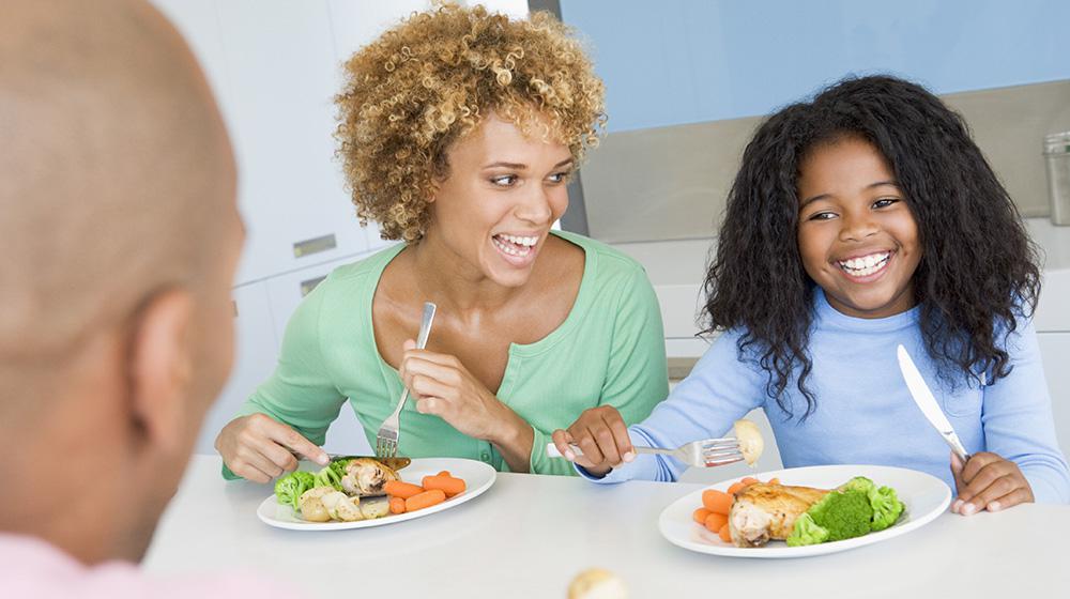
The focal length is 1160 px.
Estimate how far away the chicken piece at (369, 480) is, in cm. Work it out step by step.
Edges: (341, 478), (399, 478)
Real size ≈ 7.0 cm
Size in pixels = 399 − 341 = 58 px
Depth = focal length × real size / size in pixels = 1160 × 7.0 / 58 = 140.0 cm
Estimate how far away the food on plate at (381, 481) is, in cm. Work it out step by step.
Edges: (274, 489), (466, 489)
Real size ≈ 22.8 cm
Size in pixels = 466 − 274 = 192 px
Depth = focal length × real size / size in pixels = 1160 × 22.8 / 192 = 137.8 cm
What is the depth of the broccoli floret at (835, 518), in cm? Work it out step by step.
Edges: (787, 539), (872, 527)
Real size ≈ 7.9 cm
Size in pixels = √((872 − 787)² + (539 − 527)²) = 86 px
Depth = focal length × real size / size in pixels = 1160 × 7.9 / 86 = 106.6 cm
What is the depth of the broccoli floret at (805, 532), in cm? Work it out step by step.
Edges: (787, 537), (828, 537)
Real size ≈ 3.8 cm
Size in pixels = 828 − 787 = 41 px
Depth = focal length × real size / size in pixels = 1160 × 3.8 / 41 = 107.5 cm
